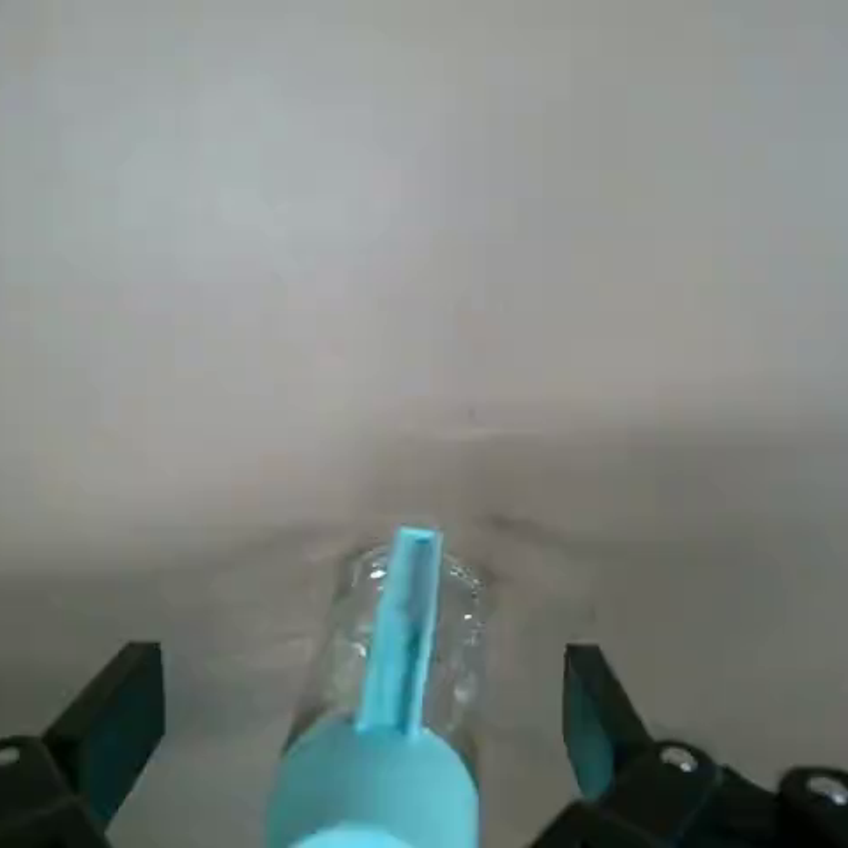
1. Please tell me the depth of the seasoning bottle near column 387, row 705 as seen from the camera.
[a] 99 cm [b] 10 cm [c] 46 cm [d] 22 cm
d
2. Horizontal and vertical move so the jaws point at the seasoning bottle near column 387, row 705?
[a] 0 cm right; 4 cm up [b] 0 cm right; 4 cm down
b
